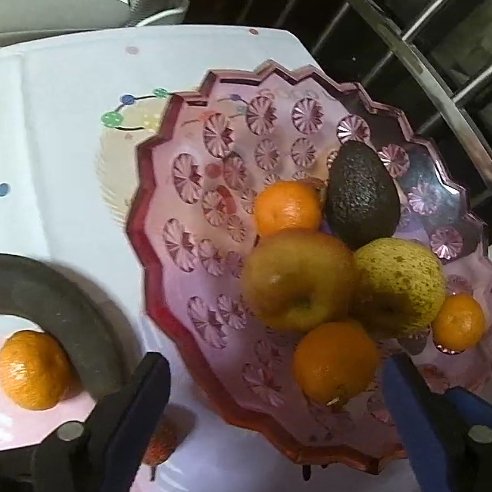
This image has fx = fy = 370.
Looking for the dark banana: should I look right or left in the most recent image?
Left
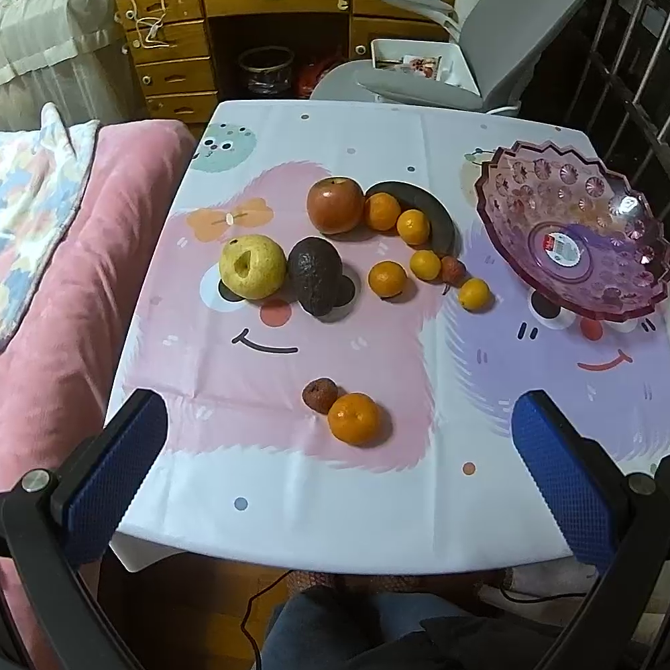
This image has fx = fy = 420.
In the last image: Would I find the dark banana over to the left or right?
Right
